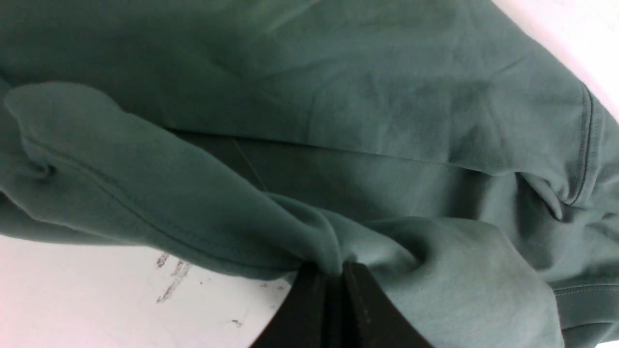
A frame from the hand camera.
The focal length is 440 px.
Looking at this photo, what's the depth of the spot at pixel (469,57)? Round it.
About 25cm.
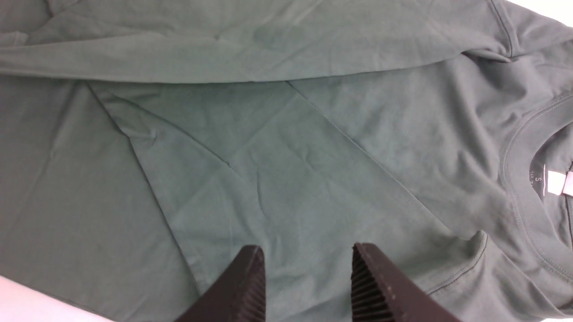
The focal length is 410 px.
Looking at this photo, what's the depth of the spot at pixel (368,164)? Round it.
About 39cm.
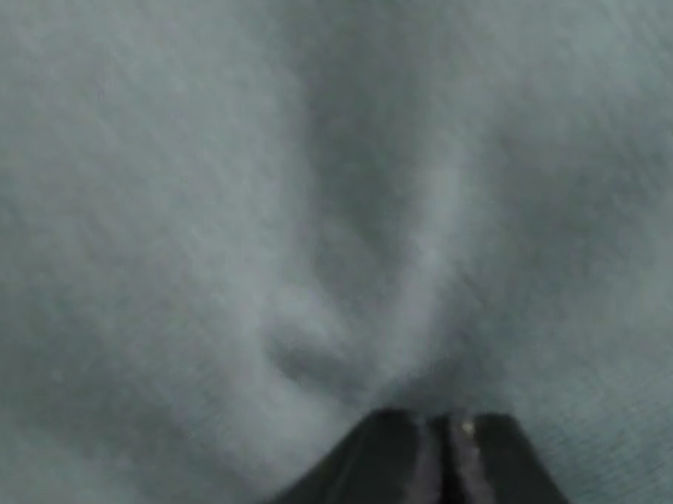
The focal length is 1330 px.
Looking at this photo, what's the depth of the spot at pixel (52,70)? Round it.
About 10cm.
